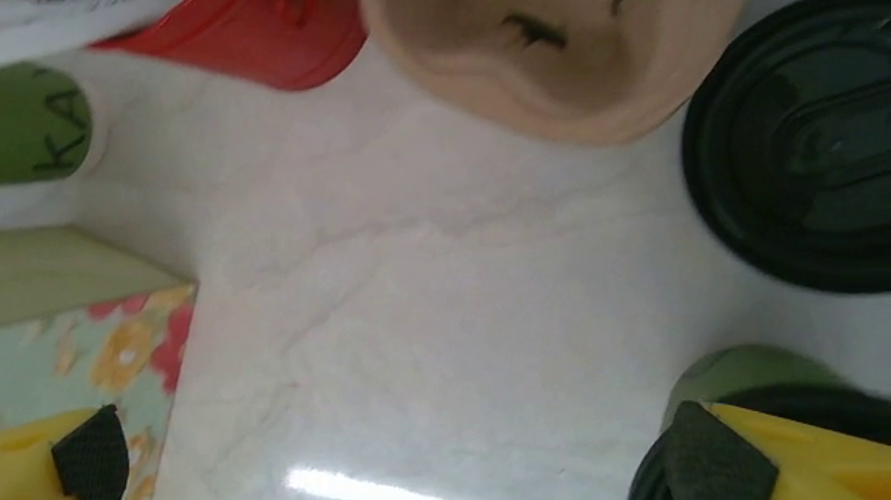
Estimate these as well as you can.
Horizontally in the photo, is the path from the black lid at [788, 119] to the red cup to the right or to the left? left
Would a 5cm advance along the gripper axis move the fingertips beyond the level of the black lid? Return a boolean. false
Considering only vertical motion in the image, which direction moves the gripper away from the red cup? down
